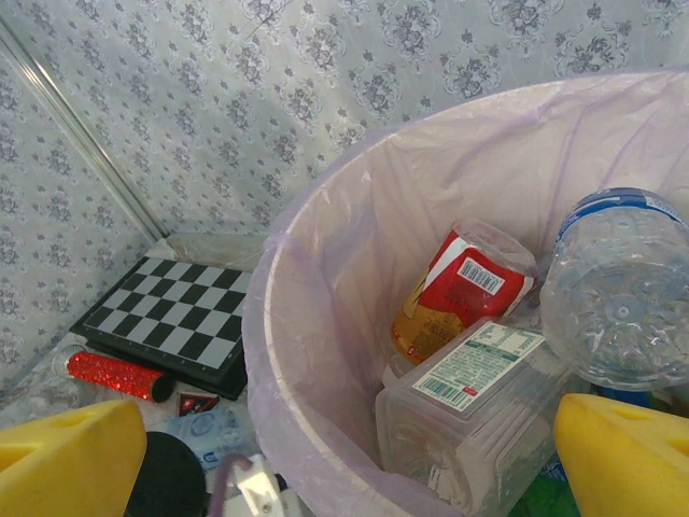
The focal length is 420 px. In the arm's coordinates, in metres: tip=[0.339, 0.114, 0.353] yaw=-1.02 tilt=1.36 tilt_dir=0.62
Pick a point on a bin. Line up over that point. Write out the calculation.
Bin: at (355, 269)
Where the gripper would land: (392, 491)
Gap right in the picture ≈ -0.020 m
Gap up in the picture ≈ 0.157 m
Picture right, in the arm's axes = (cos(yaw), sin(yaw)) = (cos(-1.02), sin(-1.02)) = (0.523, -0.852)
Picture up, in the arm's axes = (-sin(yaw), cos(yaw)) = (0.852, 0.523)
Move = gap right × picture right + gap up × picture up = -0.020 × (0.523, -0.852) + 0.157 × (0.852, 0.523) = (0.123, 0.099) m
New position = tip + move = (0.339, 0.114) + (0.123, 0.099) = (0.462, 0.213) m
Length of the move = √(0.123² + 0.099²) = 0.158 m
Lined up to begin with (within 0.02 m)? 0.158 ≥ 0.02, so no
